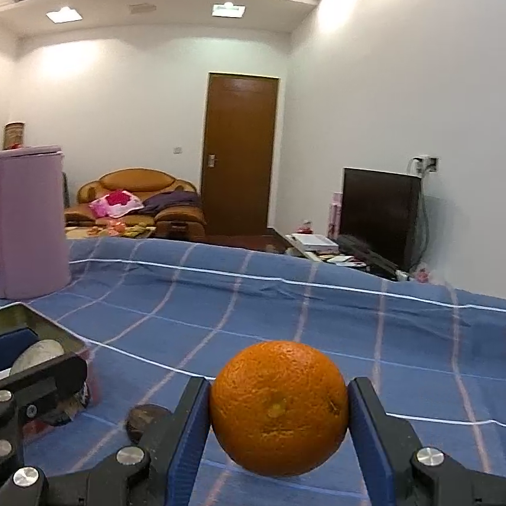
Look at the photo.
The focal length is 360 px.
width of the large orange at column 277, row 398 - 0.042 m
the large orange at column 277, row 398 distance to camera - 0.102 m
